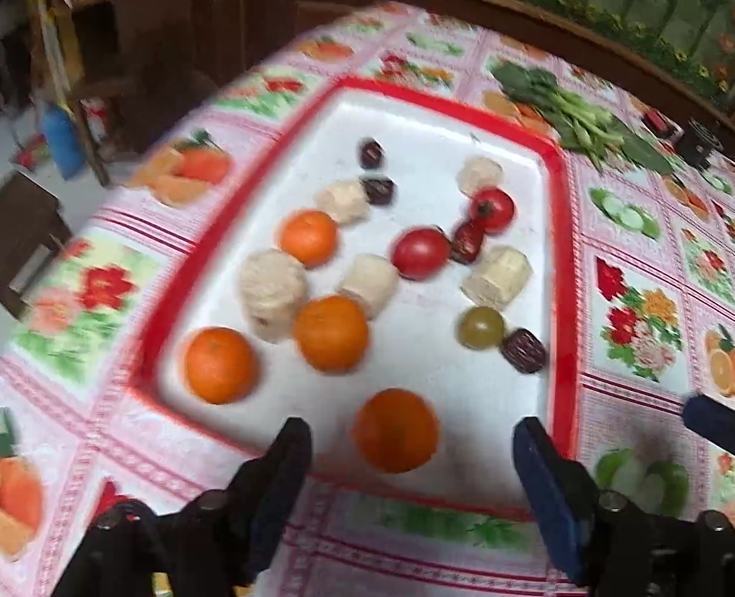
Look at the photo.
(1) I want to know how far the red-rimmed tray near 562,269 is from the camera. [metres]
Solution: 0.216 metres
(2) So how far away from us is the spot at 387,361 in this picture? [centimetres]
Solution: 19.0 centimetres
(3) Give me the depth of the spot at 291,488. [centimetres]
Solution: 9.3 centimetres
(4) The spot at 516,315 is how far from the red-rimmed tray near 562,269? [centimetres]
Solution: 4.4 centimetres
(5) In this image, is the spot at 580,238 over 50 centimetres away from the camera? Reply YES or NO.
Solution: NO
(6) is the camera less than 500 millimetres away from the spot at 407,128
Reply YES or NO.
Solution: YES
